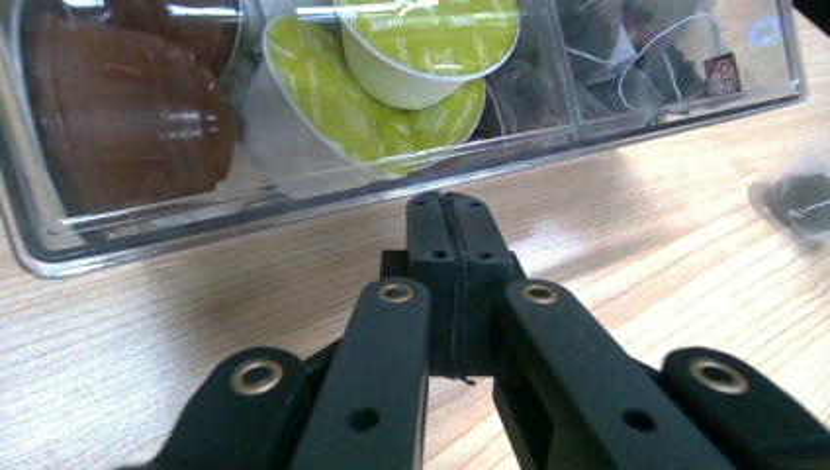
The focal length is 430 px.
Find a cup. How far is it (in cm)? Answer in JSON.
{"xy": [419, 47], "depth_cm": 10.7}
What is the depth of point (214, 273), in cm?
15.7
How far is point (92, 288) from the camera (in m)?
0.144
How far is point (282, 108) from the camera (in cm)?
10.2
